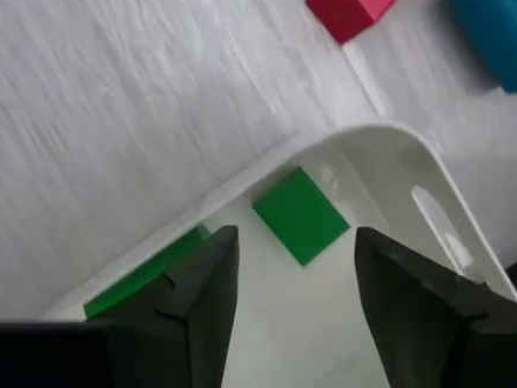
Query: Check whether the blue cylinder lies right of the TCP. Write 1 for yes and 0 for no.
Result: 1
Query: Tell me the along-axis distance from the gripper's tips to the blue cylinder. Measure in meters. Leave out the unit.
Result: 0.097
